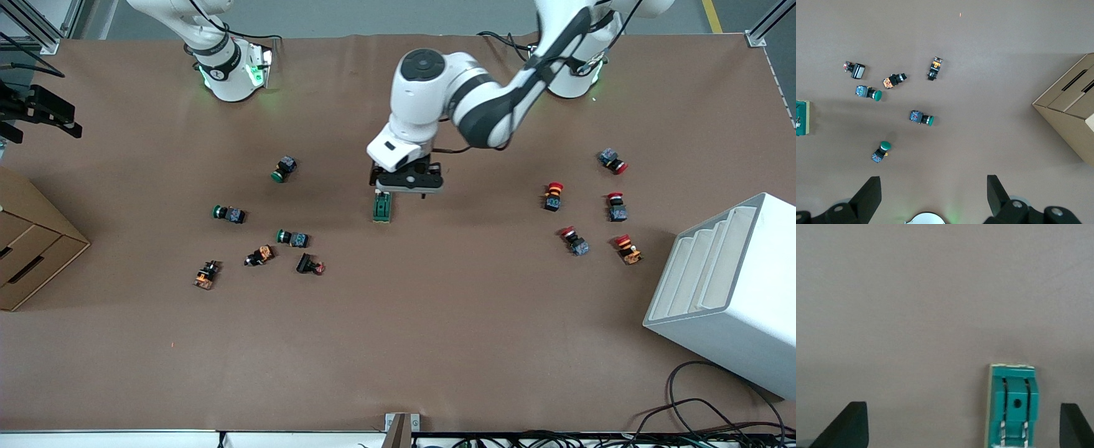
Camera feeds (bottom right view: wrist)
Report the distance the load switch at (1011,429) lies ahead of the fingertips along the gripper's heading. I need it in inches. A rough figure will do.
About 5 in.
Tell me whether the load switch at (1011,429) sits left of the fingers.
no
